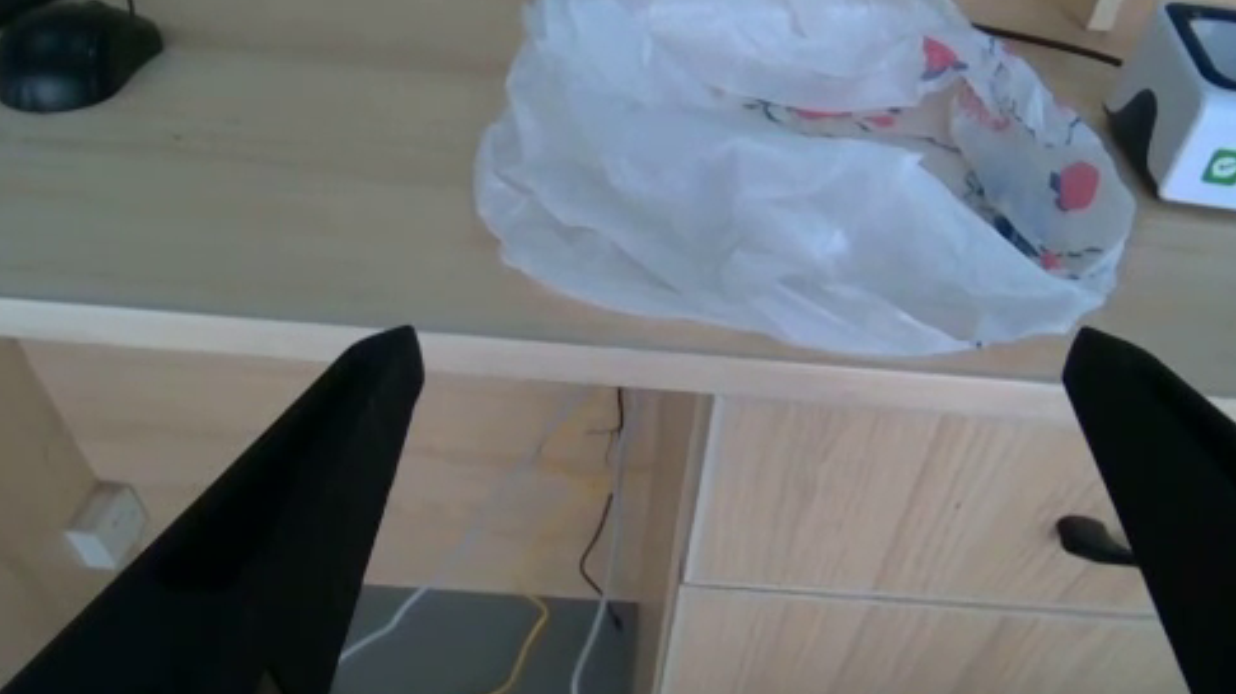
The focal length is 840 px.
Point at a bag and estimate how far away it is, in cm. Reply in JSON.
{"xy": [782, 163], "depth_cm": 24.0}
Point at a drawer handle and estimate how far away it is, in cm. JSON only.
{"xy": [1087, 540], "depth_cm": 38.0}
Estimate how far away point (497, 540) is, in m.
1.164
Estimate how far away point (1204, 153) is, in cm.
42.3
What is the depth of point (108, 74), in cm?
41.7
